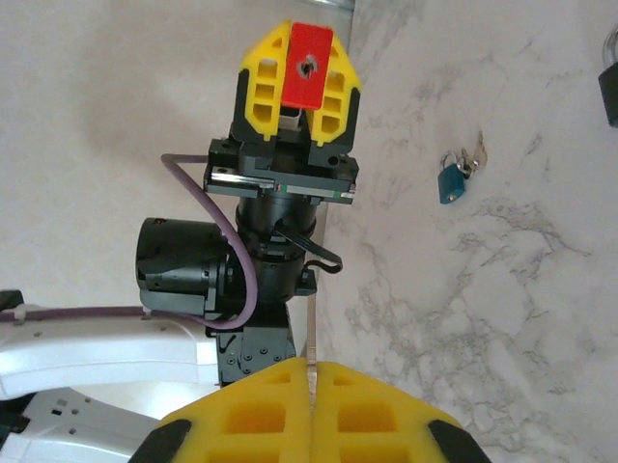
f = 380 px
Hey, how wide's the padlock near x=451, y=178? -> ~2.2 centimetres
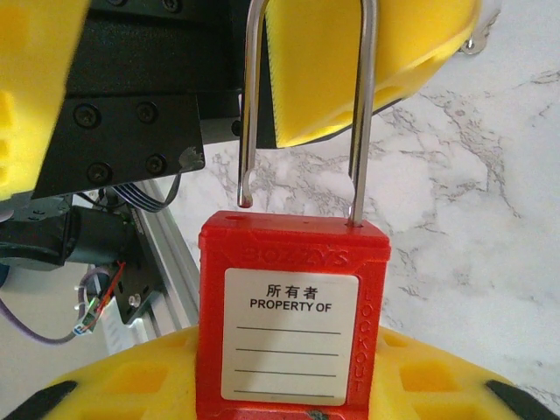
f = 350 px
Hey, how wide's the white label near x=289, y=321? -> ~2.6 centimetres
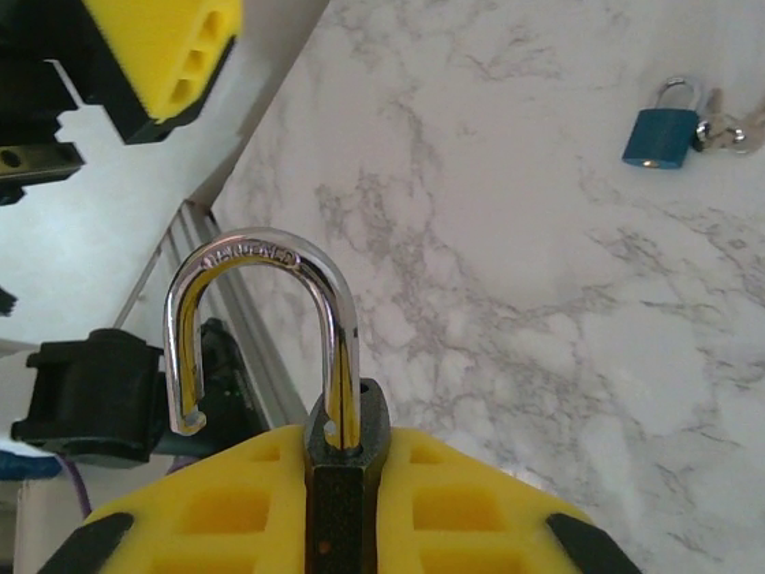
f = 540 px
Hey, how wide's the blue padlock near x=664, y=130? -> ~2.6 centimetres
